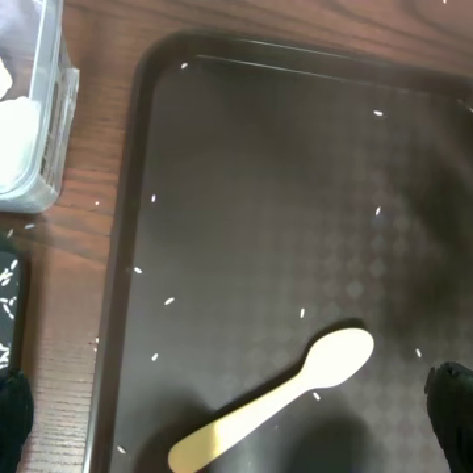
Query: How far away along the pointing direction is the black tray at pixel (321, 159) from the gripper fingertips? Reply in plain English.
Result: Only counting the approach direction, the black tray at pixel (321, 159) is forward of the fingertip plane by 249 mm.
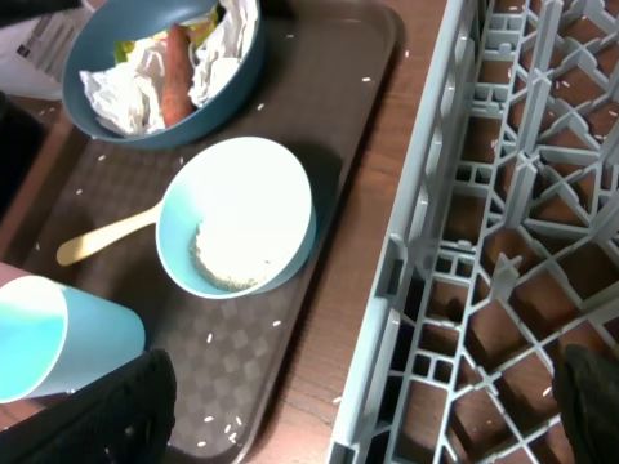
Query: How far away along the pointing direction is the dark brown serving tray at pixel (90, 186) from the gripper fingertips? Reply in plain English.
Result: Only counting the approach direction, the dark brown serving tray at pixel (90, 186) is forward of the fingertip plane by 307 mm.
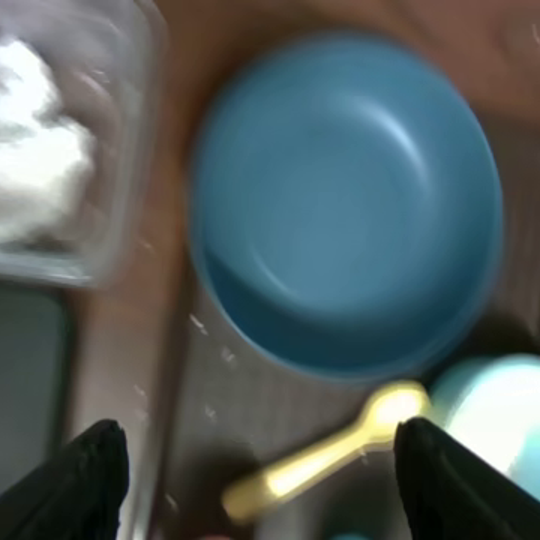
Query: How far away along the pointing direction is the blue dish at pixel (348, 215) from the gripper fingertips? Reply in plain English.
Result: Only counting the approach direction, the blue dish at pixel (348, 215) is forward of the fingertip plane by 250 mm.
